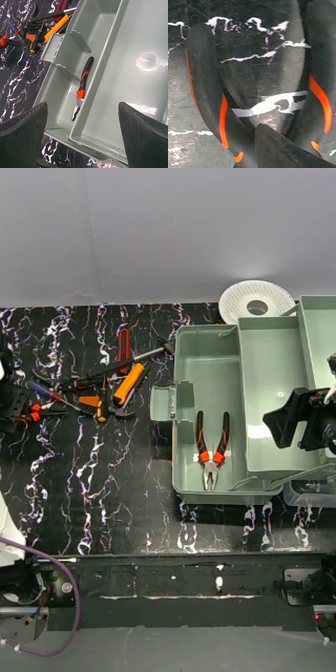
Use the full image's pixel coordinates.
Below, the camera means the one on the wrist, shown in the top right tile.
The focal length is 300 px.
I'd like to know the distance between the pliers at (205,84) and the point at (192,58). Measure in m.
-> 0.013 m
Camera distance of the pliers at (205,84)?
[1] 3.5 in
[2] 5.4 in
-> [2]
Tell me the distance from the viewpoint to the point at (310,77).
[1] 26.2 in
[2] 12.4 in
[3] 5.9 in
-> [3]
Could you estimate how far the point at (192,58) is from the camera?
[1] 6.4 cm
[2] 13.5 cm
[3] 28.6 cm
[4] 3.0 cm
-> [2]
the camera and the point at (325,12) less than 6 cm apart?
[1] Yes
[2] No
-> [2]
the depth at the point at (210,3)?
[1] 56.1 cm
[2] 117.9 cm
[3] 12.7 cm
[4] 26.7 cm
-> [3]
